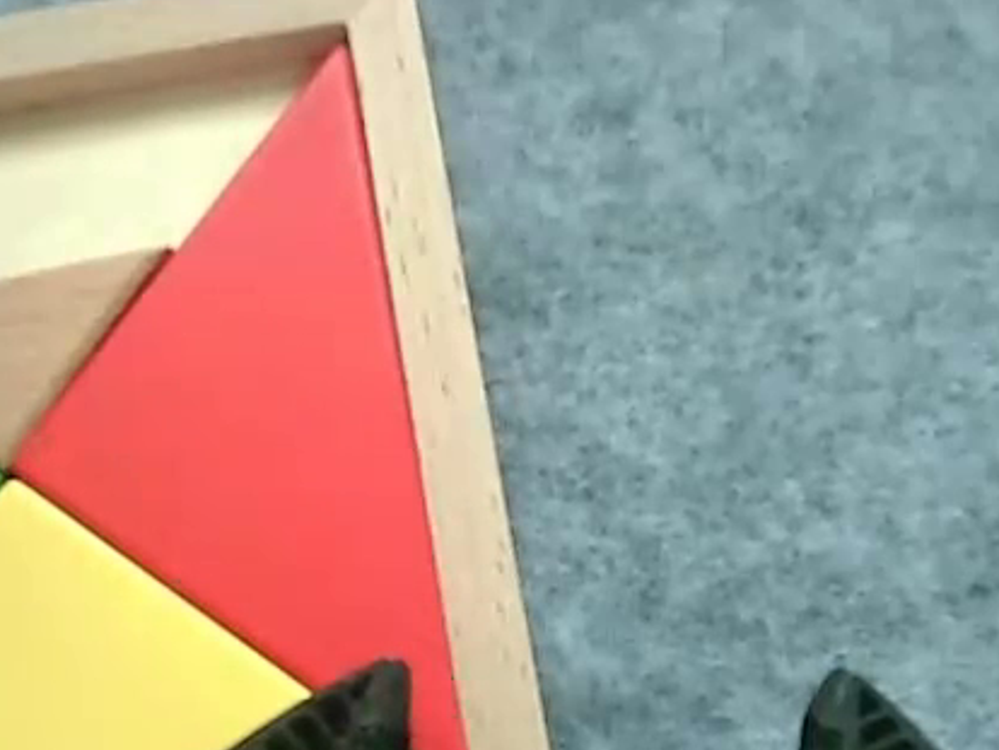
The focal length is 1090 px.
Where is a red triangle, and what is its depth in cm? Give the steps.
Location: (228, 440)
Edge pixels: (32, 484), (410, 421)
Apparent size = √((410 − 32)² + (484 − 421)²) = 383 px
True size ≈ 4.7 cm
Depth = focal length × true size / apparent size = 1090 × 4.7 / 383 = 13.4 cm
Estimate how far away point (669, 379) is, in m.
0.14
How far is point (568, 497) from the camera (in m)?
0.14
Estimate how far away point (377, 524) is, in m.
0.13
